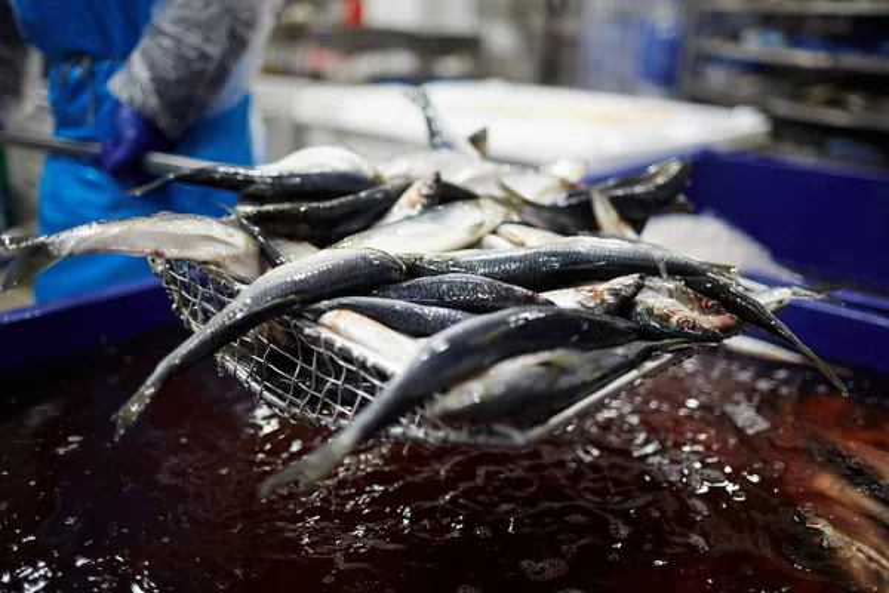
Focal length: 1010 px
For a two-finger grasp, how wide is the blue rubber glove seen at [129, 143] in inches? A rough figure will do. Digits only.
4
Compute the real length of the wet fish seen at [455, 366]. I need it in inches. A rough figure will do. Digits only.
11
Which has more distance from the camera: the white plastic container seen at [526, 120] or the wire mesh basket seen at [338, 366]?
white plastic container
